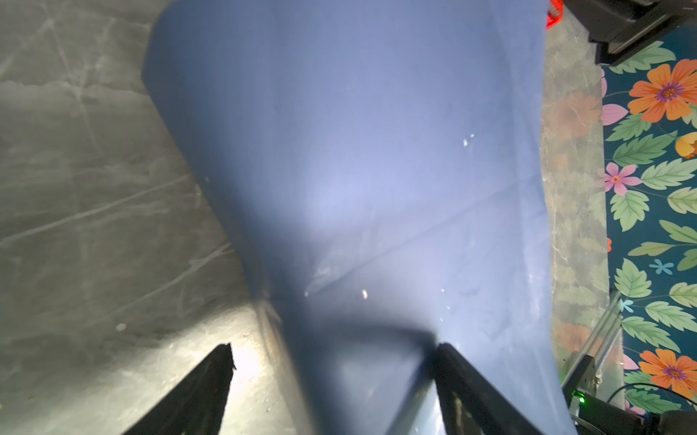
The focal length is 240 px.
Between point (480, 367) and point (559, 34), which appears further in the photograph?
point (559, 34)

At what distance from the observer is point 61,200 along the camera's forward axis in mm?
93

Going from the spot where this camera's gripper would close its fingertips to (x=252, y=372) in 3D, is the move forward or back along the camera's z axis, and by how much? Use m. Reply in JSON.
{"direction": "forward", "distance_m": 0.038}

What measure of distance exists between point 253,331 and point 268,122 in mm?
115

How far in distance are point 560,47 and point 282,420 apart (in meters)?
0.508

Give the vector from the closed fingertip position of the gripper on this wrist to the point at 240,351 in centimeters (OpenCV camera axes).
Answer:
(-4.9, 1.4, 3.4)

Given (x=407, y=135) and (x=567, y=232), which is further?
(x=567, y=232)

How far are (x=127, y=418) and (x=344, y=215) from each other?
0.132 m

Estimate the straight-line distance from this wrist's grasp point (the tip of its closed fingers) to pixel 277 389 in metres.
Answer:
0.068

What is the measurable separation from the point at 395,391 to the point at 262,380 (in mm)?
91

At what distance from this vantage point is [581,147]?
0.392 metres

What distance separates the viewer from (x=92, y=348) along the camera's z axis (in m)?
0.099

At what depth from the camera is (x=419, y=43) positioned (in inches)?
2.51

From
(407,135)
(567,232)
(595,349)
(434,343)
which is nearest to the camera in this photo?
(407,135)

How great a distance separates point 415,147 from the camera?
0.209 feet

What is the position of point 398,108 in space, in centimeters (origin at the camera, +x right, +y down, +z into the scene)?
(1.6, -2.6, 6.0)

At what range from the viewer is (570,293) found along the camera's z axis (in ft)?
1.264

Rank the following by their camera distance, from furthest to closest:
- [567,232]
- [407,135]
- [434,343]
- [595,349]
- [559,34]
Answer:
[595,349], [567,232], [559,34], [434,343], [407,135]

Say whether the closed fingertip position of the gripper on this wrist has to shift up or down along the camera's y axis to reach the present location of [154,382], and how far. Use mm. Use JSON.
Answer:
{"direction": "down", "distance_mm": 18}

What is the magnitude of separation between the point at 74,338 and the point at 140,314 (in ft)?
0.070

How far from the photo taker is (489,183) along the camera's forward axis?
0.089 meters

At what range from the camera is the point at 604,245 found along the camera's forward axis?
0.490m

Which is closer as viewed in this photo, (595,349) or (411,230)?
(411,230)

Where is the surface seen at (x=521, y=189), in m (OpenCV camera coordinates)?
(0.080, -0.012, 0.104)

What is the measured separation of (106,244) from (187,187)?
0.121 ft

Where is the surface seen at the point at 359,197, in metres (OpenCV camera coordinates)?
(0.006, -0.005, 0.056)

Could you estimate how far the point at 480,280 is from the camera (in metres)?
0.096
